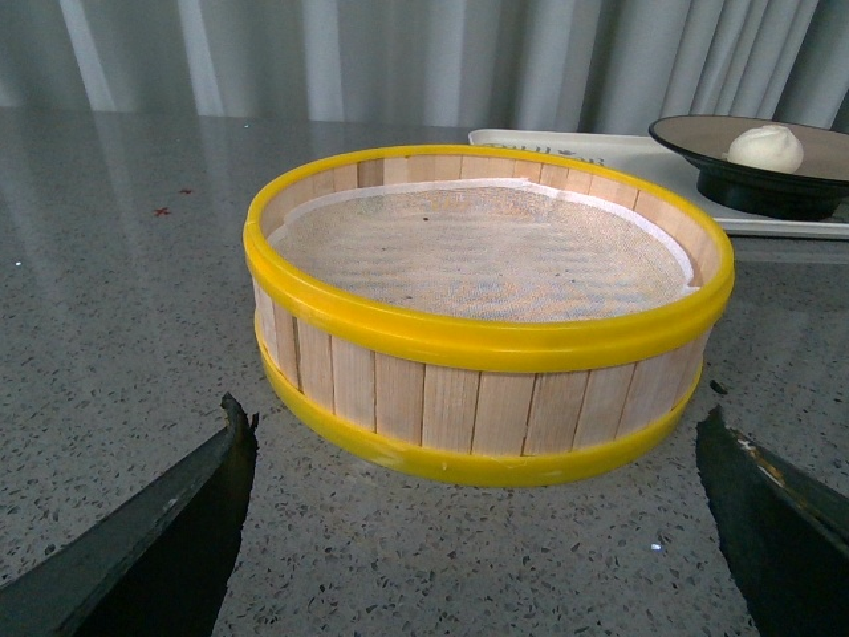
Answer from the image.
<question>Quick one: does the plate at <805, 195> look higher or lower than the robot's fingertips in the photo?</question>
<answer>higher</answer>
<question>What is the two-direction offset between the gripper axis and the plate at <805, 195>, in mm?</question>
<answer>295 millimetres right / 49 millimetres down</answer>
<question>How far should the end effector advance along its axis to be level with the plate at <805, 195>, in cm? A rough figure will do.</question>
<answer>33 centimetres</answer>
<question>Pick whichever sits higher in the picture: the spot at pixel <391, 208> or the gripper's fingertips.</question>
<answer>the spot at pixel <391, 208></answer>
